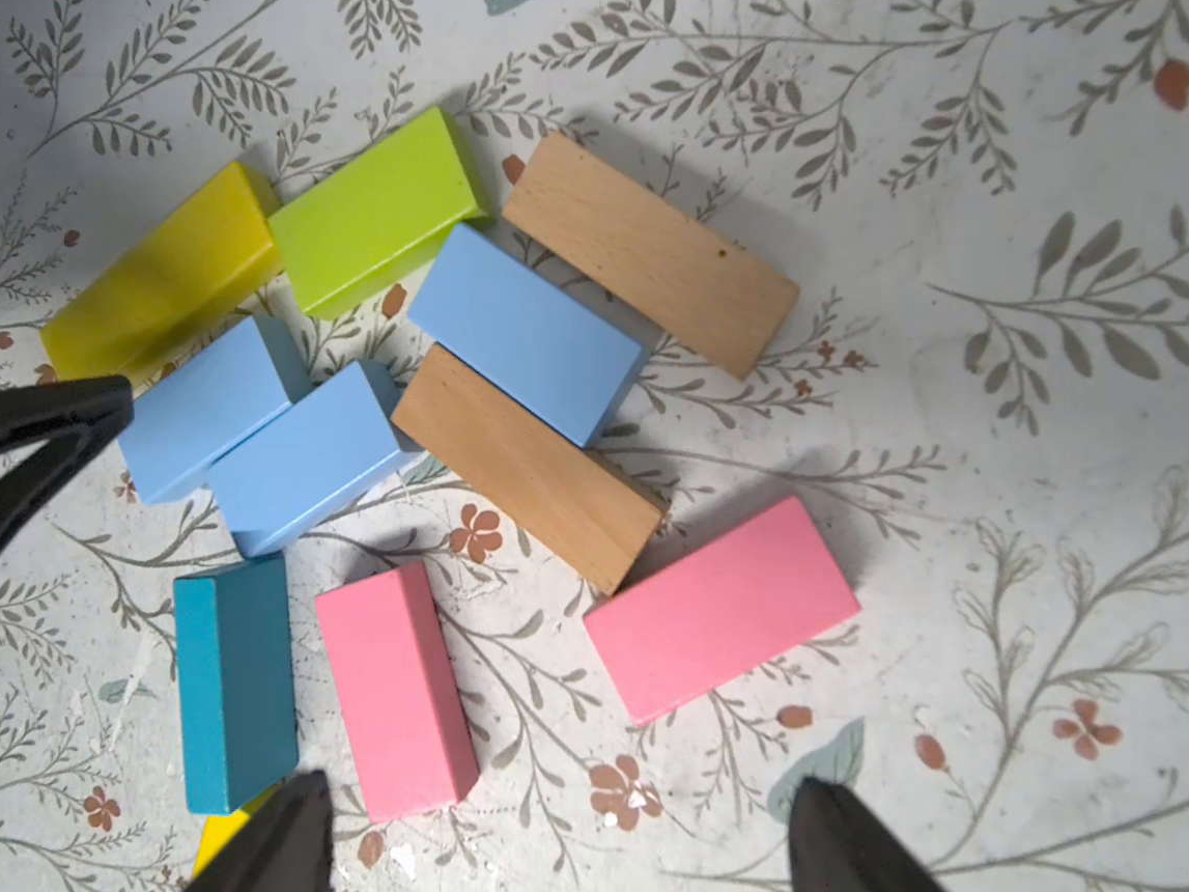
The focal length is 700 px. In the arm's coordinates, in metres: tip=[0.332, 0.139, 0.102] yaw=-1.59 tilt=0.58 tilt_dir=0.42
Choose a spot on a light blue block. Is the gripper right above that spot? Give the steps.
Light blue block: at (506, 321)
Going straight down, the gripper lands at: (659, 665)
Gap right in the image ~ -0.040 m
Gap up in the image ~ 0.080 m
Image right, in the arm's axes = (cos(yaw), sin(yaw)) = (cos(-1.59), sin(-1.59)) = (-0.019, -1.000)
Image up, in the arm's axes = (-sin(yaw), cos(yaw)) = (1.000, -0.019)
Move = gap right * image right + gap up * image up = -0.040 * (-0.019, -1.000) + 0.080 * (1.000, -0.019) = (0.081, 0.038) m
Target = tip + move = (0.332, 0.139) + (0.081, 0.038) = (0.413, 0.177) m
Distance to move = sqrt(0.081**2 + 0.038**2) = 0.089 m
Lined up (within 0.02 m)? 0.089 >= 0.02, so no
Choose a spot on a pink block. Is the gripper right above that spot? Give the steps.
Pink block: at (755, 593)
Going straight down, the gripper lands at: (659, 665)
Gap right in the image ~ 0.024 m
Gap up in the image ~ 0.017 m
Image right, in the arm's axes = (cos(yaw), sin(yaw)) = (cos(-1.59), sin(-1.59)) = (-0.019, -1.000)
Image up, in the arm's axes = (-sin(yaw), cos(yaw)) = (1.000, -0.019)
Move = gap right * image right + gap up * image up = 0.024 * (-0.019, -1.000) + 0.017 * (1.000, -0.019) = (0.017, -0.024) m
Target = tip + move = (0.332, 0.139) + (0.017, -0.024) = (0.349, 0.115) m
Distance to move = sqrt(0.017**2 + (-0.024)**2) = 0.029 m
Lined up (within 0.02 m)? 0.029 >= 0.02, so no
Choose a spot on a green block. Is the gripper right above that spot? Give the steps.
Green block: at (367, 225)
Going straight down, the gripper lands at: (659, 665)
Gap right in the image ~ -0.081 m
Gap up in the image ~ 0.107 m
Image right, in the arm's axes = (cos(yaw), sin(yaw)) = (cos(-1.59), sin(-1.59)) = (-0.019, -1.000)
Image up, in the arm's axes = (-sin(yaw), cos(yaw)) = (1.000, -0.019)
Move = gap right * image right + gap up * image up = -0.081 * (-0.019, -1.000) + 0.107 * (1.000, -0.019) = (0.109, 0.079) m
Target = tip + move = (0.332, 0.139) + (0.109, 0.079) = (0.441, 0.218) m
Distance to move = sqrt(0.109**2 + 0.079**2) = 0.135 m
Lined up (within 0.02 m)? 0.135 >= 0.02, so no
